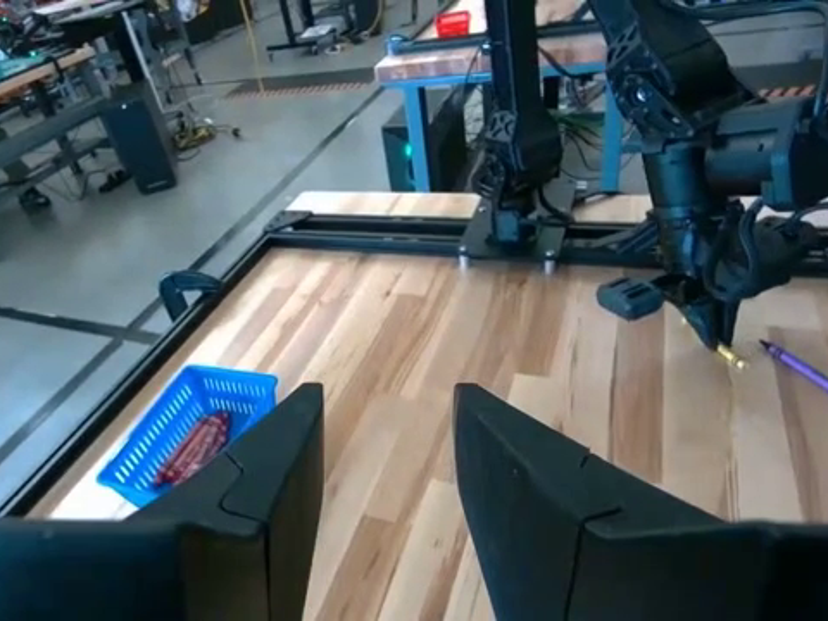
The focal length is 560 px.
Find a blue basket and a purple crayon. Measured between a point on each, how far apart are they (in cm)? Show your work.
Blue basket: pixel (207, 388), depth ~ 58.4 cm
Purple crayon: pixel (794, 363), depth ~ 49.4 cm
Offset across the image ~ 54.6 cm
Depth offset = 58.4 - 49.4 = 9.0 cm
Distance = sqrt(offset across the image**2 + depth offset**2) = sqrt(54.6**2 + 9.0**2) = 55.3 cm
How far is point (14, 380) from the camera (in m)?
2.26
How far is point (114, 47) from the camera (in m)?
4.05
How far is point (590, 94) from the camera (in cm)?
304.4
